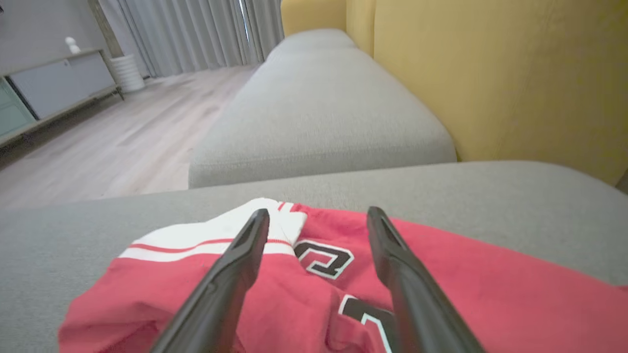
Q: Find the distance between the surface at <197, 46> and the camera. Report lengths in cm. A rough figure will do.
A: approx. 304 centimetres
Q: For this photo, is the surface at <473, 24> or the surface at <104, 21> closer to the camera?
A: the surface at <473, 24>
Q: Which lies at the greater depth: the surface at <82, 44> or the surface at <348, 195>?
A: the surface at <82, 44>
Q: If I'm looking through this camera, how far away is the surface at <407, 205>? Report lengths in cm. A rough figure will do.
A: approx. 26 centimetres
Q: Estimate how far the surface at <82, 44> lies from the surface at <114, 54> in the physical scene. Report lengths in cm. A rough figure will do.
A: approx. 27 centimetres
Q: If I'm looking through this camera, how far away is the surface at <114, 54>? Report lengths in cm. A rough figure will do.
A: approx. 245 centimetres
